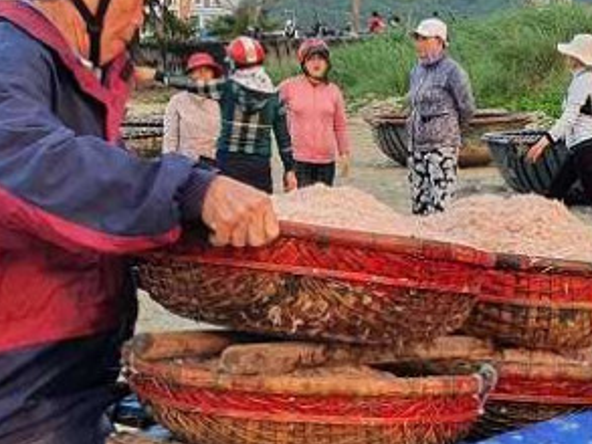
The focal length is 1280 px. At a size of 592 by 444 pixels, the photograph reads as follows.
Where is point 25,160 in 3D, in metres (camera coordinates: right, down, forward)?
(-0.46, -0.10, 2.15)

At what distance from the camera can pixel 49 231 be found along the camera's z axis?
2.17 meters

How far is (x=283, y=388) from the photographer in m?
2.23

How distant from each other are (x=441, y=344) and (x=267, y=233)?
21.7 inches

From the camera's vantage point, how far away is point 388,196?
14.6 m

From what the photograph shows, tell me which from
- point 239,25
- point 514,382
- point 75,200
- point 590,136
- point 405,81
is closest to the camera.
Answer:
point 75,200

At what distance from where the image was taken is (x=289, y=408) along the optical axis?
2258 millimetres

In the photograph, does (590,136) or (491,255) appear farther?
(590,136)

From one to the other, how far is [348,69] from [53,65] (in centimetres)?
2739

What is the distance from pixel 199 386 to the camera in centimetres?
229

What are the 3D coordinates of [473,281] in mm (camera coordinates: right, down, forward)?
(331, 111, 2375)

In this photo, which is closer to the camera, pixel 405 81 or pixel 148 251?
pixel 148 251

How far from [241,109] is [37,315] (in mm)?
6308

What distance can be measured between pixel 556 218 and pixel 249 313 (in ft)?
2.65

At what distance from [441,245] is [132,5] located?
820 mm

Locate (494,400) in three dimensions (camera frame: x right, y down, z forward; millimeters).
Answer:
(401, 362, 2595)

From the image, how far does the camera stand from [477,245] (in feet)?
8.70

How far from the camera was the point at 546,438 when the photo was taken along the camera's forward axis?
236cm

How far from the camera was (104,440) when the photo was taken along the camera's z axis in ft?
8.90

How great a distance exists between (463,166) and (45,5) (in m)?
14.8

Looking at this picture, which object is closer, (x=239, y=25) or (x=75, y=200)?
(x=75, y=200)

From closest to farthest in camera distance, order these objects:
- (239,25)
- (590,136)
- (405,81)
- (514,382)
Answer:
(514,382) < (590,136) < (405,81) < (239,25)

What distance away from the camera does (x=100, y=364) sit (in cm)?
264
